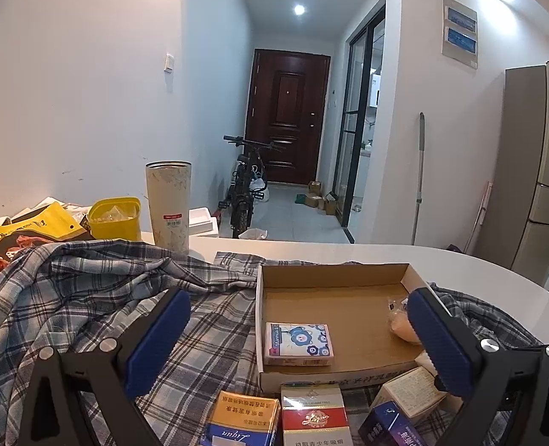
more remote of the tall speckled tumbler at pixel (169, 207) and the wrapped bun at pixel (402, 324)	the tall speckled tumbler
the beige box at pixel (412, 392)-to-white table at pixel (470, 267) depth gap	12.6 in
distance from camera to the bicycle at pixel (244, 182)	98.3 in
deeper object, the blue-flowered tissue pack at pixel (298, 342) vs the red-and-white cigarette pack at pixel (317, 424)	the blue-flowered tissue pack
